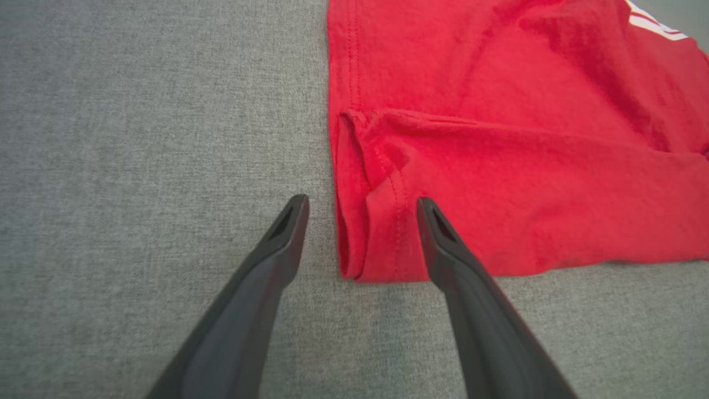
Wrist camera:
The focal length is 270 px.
**The surface at x=350, y=149 farther than the surface at x=442, y=272 by (mm)?**
50 mm

**The surface at x=447, y=169 farther than the surface at x=318, y=321 by (mm)?**
34 mm

**The surface at x=529, y=269 farther than the surface at x=355, y=280 by (mm)?**
21 mm

**The garment near x=525, y=166 farther than the surface at x=302, y=218 by (mm)?**
55 mm

**How far do you reckon the surface at x=447, y=169 is from the surface at x=302, y=218 (mm)?**
84 mm

